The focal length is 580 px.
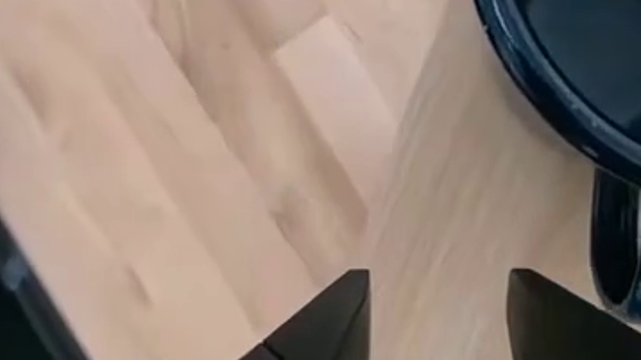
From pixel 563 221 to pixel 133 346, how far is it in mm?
285

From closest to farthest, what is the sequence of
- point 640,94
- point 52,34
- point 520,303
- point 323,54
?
point 520,303 → point 640,94 → point 323,54 → point 52,34

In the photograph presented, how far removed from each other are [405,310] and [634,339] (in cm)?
11.3

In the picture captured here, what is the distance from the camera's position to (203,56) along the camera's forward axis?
350 mm

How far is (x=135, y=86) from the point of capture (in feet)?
1.184

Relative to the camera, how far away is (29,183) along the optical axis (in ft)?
1.244

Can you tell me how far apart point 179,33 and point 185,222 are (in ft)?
0.365

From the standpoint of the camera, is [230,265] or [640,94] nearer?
[640,94]

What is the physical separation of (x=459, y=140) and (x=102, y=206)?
0.260 meters

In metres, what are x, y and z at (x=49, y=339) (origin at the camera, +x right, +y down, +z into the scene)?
(-0.166, 0.099, 0.379)

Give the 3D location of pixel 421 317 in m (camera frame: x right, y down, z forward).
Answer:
(0.032, 0.044, 0.180)

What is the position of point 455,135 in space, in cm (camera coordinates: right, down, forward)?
(4.2, -1.4, 17.6)

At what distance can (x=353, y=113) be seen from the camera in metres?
0.330

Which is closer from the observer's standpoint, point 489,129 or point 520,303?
point 520,303

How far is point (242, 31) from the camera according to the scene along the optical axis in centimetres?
34.4

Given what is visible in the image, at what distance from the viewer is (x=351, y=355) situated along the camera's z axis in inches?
3.01

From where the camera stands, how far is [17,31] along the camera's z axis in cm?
37.8

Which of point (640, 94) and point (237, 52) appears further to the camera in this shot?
point (237, 52)

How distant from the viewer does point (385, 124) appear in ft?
1.069

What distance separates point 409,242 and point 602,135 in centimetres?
9.7

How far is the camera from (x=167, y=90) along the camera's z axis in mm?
356

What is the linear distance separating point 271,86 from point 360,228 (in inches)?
3.78

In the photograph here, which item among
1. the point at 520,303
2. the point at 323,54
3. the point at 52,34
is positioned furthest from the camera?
the point at 52,34
